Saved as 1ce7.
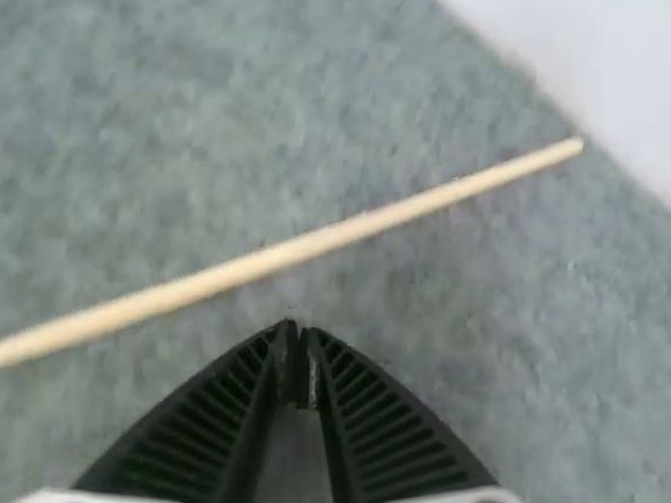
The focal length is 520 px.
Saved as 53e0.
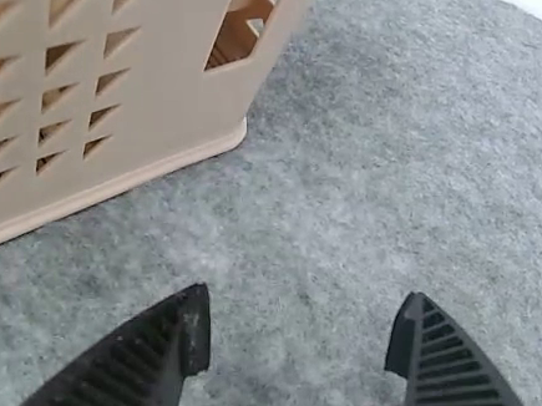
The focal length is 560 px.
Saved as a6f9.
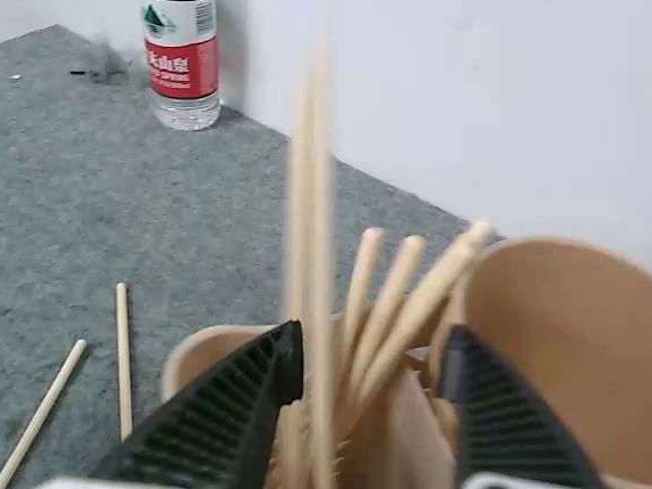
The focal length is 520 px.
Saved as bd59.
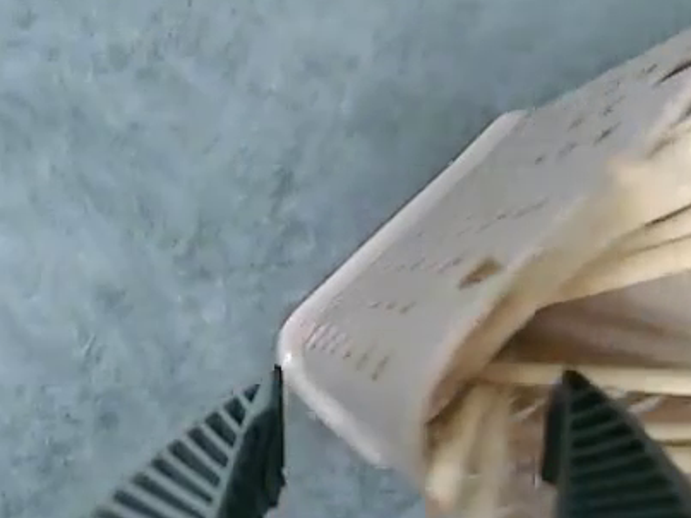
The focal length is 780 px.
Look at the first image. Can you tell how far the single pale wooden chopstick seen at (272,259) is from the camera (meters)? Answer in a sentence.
The single pale wooden chopstick seen at (272,259) has a depth from the camera of 0.154 meters.
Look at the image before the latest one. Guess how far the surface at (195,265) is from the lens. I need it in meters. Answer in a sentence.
The surface at (195,265) sits 0.388 meters from the camera.
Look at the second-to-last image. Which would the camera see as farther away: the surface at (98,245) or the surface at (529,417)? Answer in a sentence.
Of the pair the surface at (98,245) and the surface at (529,417), the one farther out is the surface at (98,245).
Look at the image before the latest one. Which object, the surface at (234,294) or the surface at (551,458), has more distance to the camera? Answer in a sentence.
Between the surface at (234,294) and the surface at (551,458), the greater distance from the camera belongs to the surface at (234,294).
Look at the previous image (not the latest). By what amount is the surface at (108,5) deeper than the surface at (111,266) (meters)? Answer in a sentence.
The depth gap between the surface at (111,266) and the farther surface at (108,5) is 0.180 meters.
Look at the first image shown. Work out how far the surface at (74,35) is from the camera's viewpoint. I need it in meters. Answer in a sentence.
The camera depth at the surface at (74,35) is 0.154 meters.
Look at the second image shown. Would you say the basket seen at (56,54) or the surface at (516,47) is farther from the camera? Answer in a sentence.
Comparing the surface at (516,47) and the basket seen at (56,54), the more distant object is the surface at (516,47).
